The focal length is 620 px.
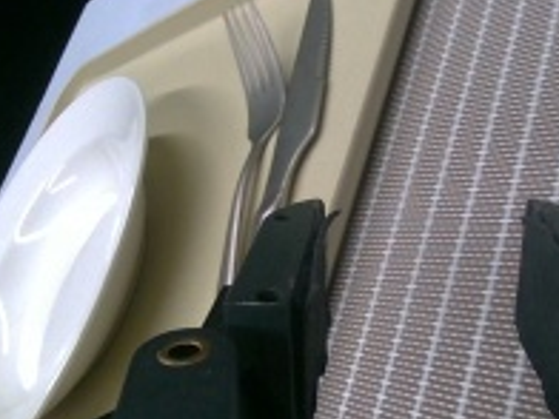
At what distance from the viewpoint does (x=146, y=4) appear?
0.499 m

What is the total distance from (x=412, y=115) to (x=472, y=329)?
7.8cm

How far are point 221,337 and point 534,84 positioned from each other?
12.4 centimetres

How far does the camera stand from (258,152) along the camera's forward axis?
253 millimetres

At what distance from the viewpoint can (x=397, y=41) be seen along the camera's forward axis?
205 mm

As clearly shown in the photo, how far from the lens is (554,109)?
15.1cm

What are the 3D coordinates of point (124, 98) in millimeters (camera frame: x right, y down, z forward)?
(-72, -52, 311)

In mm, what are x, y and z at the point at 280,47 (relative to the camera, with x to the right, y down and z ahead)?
(2, -72, 283)

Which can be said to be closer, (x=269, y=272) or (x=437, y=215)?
(x=269, y=272)

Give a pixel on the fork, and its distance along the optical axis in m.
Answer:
(258, 106), 0.269 m

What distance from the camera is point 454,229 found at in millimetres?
161

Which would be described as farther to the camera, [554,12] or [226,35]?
[226,35]

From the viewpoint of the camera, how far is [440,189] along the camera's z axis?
0.171 m

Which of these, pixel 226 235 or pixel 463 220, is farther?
pixel 226 235

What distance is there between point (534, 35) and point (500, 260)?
2.67 inches

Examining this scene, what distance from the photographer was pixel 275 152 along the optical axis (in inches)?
9.32

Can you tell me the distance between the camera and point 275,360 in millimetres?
75

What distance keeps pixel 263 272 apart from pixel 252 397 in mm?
16
